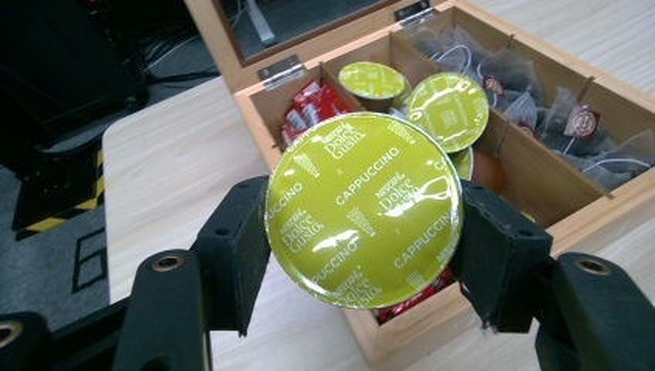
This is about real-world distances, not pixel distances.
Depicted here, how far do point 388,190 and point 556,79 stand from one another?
228 millimetres

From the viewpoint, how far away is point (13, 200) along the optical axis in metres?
1.27

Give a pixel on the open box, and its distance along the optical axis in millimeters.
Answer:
(586, 201), 182 millimeters

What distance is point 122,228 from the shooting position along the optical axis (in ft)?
1.03

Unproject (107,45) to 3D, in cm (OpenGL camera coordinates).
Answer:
(-84.6, 53.8, -127.6)

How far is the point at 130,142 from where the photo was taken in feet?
1.26

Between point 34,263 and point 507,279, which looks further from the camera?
point 34,263

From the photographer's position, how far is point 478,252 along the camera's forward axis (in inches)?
3.11

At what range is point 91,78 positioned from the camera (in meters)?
1.32

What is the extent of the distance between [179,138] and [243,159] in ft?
0.31

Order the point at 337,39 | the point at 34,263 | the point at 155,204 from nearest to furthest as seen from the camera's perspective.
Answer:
the point at 337,39, the point at 155,204, the point at 34,263

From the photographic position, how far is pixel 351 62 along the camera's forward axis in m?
0.30

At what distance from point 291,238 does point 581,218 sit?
0.520 feet

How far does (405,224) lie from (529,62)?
0.23 meters

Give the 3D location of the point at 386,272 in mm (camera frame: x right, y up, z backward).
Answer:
(14, -21, -81)

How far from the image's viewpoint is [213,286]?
69mm

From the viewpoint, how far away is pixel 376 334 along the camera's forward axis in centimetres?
15.3

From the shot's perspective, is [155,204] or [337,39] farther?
[155,204]
